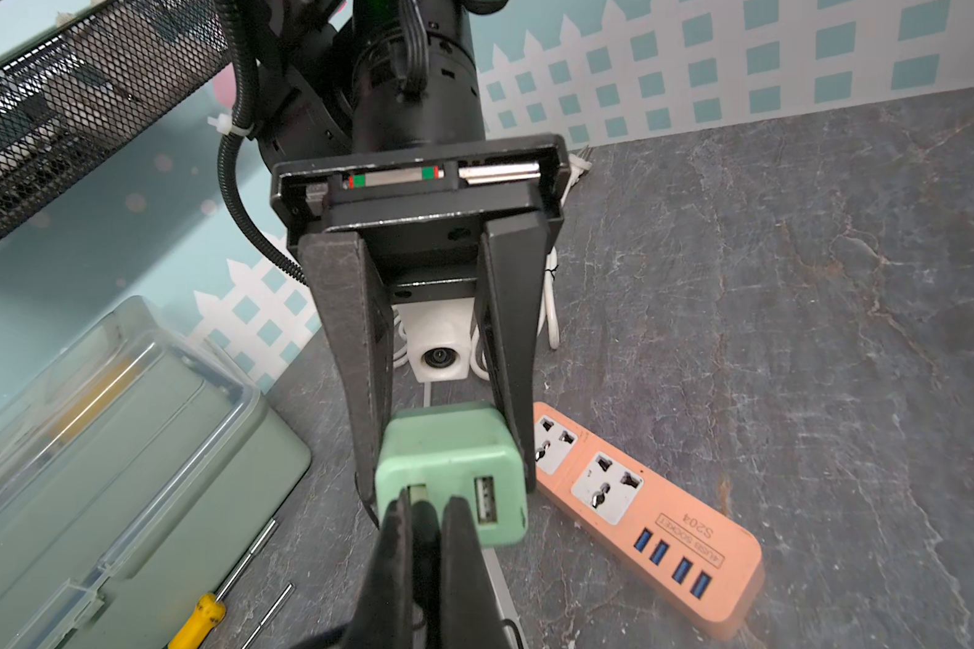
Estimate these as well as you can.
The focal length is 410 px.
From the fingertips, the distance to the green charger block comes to 1.5 centimetres.
